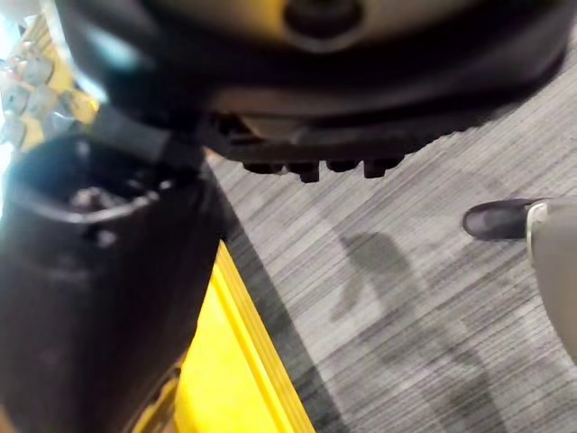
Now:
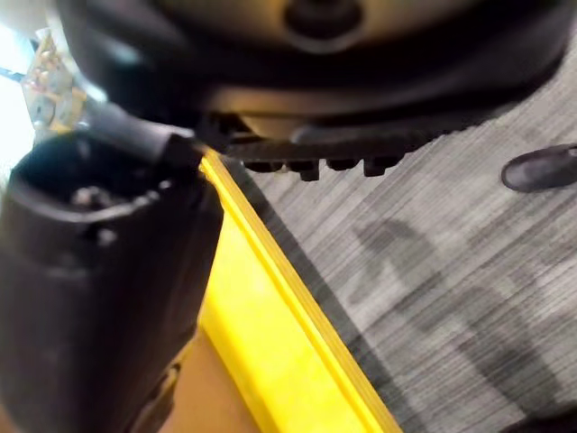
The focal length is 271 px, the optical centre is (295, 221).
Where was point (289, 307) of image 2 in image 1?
[238, 336]
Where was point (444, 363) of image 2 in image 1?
[394, 403]
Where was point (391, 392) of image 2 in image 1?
[338, 430]
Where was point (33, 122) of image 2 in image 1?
[4, 110]
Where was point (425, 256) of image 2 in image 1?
[385, 292]
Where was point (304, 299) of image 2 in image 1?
[254, 328]
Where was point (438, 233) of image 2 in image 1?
[399, 270]
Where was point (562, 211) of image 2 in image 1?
[516, 262]
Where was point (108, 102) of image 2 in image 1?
on the gripper
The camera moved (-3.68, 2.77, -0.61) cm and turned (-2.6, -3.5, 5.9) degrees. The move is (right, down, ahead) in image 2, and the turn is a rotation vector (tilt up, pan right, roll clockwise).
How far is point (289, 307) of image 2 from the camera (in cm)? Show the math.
Match in image 1: (238, 336)
Lens distortion: small
With the camera's turn undone = (238, 336) rotated by (2.6, 3.5, -5.9) degrees = (267, 325)
Disparity in x = 267 - 289 = -22 px
Pixels from centre = 267 - 295 = -28 px
Depth = (focal length * move right - pixels from centre * move ahead) / disparity = (271 * (-3.68) - (-28) * (-0.61)) / (-22) = (-997.28 - 17.08) / (-22) = -1014.36 / (-22) = 46.1 cm
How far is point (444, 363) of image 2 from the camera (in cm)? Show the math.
Match in image 1: (394, 403)
Lens distortion: small
With the camera's turn undone = (394, 403) rotated by (2.6, 3.5, -5.9) degrees = (428, 378)
Disparity in x = 428 - 444 = -16 px
Pixels from centre = 428 - 295 = 133 px
Depth = (focal length * move right - pixels from centre * move ahead) / disparity = (271 * (-3.68) - 133 * (-0.61)) / (-16) = (-997.28 - (-81.13)) / (-16) = -916.15 / (-16) = 57.3 cm
